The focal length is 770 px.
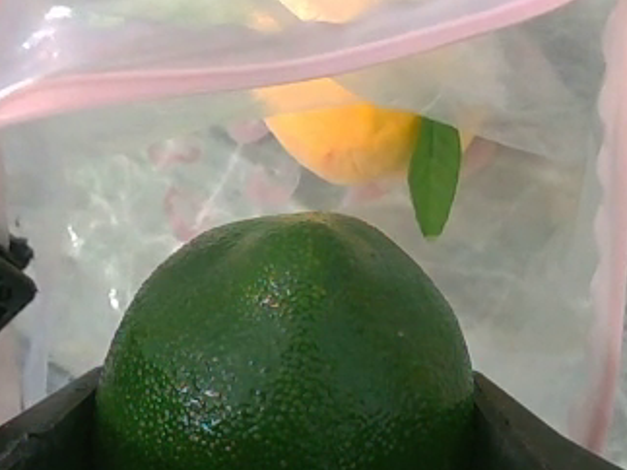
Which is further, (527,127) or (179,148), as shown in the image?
(179,148)

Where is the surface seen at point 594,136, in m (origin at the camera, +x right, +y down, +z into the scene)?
(0.094, -0.033, 0.259)

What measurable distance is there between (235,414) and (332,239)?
0.101 feet

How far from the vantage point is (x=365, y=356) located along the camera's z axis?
10.8cm

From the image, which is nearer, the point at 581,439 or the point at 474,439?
the point at 474,439

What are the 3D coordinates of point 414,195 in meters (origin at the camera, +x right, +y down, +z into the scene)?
(0.031, -0.012, 0.240)

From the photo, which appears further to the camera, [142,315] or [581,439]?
[581,439]

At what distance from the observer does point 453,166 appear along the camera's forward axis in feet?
0.78

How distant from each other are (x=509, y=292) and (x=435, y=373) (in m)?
0.18

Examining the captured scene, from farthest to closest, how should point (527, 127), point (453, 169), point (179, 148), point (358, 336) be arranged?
1. point (179, 148)
2. point (527, 127)
3. point (453, 169)
4. point (358, 336)

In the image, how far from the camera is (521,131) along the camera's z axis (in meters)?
0.27

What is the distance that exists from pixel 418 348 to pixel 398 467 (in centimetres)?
1.8

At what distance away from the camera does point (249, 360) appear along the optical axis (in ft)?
0.34

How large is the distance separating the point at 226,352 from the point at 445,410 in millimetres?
34

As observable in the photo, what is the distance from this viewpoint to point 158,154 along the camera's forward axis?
0.38 meters

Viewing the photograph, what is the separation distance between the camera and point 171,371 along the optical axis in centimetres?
10.8

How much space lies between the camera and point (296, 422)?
0.337 ft

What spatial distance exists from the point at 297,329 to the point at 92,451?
4.3cm

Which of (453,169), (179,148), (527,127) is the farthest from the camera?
(179,148)

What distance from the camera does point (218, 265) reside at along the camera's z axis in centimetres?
11.5

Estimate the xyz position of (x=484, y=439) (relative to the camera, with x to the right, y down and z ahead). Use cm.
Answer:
(2.6, 3.2, 11.5)

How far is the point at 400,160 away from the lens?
0.24 meters

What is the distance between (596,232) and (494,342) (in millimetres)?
60
